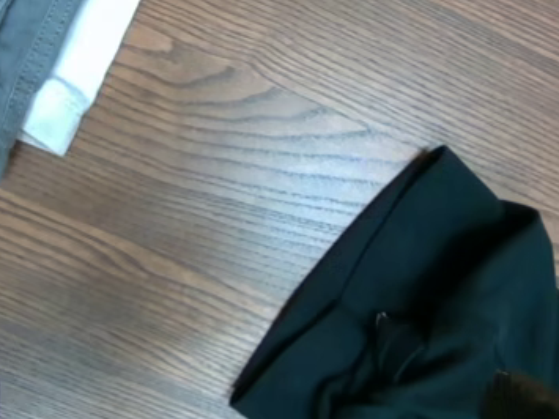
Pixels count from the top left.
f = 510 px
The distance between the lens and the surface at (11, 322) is 29 cm.
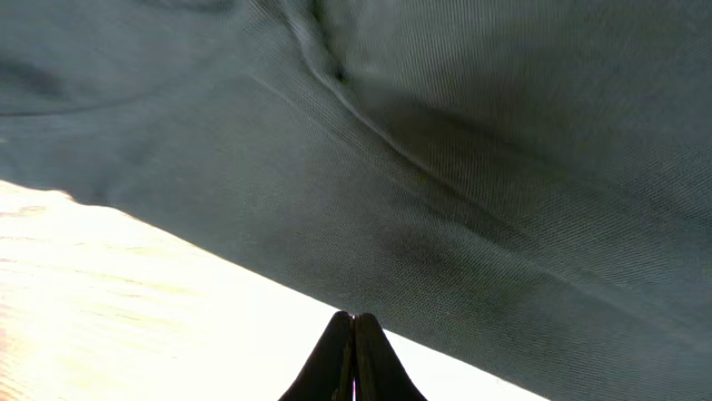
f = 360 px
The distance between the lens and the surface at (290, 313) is 16 cm.
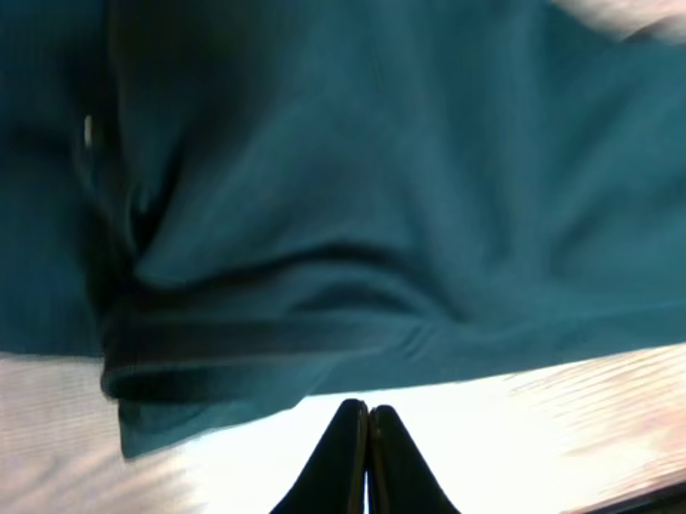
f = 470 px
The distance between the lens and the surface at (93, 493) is 25 cm.
